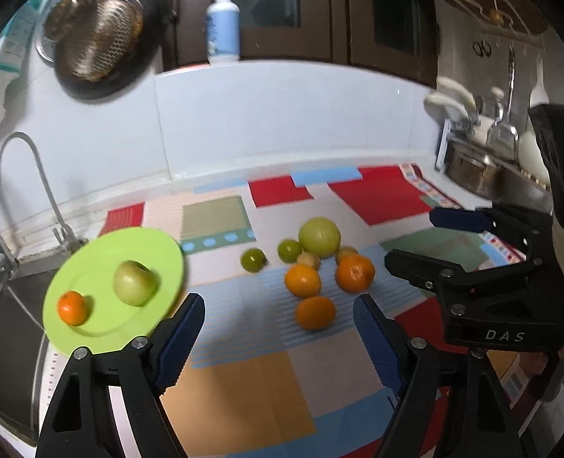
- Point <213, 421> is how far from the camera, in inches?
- Around 4.9 inches.
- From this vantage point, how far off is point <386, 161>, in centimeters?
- Around 51.0 centimeters.
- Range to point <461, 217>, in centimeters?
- Around 14.6 centimeters.
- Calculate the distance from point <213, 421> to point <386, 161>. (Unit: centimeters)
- Around 58.7 centimeters.
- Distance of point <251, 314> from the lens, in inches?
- Around 8.4 inches.
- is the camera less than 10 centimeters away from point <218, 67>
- Nope.
